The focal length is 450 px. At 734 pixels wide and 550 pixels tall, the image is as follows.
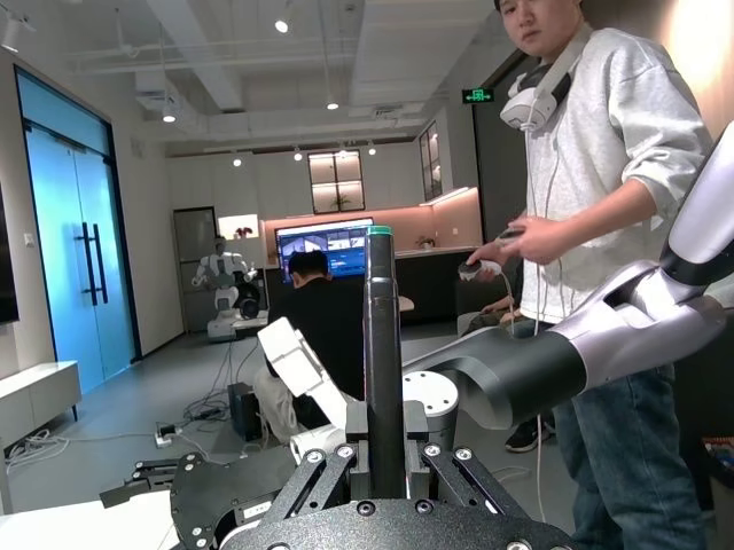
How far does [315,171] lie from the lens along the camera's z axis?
21.178 ft

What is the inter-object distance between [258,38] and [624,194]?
4543 mm

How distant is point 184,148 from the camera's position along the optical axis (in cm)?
633.4

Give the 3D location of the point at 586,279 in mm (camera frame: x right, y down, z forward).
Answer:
(446, 1, 908)

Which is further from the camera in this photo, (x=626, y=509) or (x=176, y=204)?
(x=176, y=204)

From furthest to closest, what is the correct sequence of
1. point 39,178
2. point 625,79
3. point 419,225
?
point 419,225, point 39,178, point 625,79

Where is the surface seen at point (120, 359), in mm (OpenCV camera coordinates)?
(-2578, 852, 4719)

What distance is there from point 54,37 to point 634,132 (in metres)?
4.949

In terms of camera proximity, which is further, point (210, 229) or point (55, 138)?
point (210, 229)

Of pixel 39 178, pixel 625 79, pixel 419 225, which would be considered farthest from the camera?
pixel 419 225

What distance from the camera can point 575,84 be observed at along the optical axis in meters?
0.875

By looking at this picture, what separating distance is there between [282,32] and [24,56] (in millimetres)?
2159

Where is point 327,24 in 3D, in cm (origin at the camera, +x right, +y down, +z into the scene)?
(-36.5, -240.5, 424.7)

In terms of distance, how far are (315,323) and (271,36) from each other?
378.4 centimetres

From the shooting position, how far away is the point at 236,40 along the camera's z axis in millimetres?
4441

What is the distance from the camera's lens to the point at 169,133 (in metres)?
5.994

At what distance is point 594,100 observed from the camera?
82.8 centimetres

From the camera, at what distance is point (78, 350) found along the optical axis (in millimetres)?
4034

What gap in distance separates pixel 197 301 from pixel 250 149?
7.427 feet

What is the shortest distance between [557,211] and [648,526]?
659 mm

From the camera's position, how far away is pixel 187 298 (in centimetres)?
621.9

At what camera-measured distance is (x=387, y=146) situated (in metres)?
6.536

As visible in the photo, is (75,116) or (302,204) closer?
(75,116)
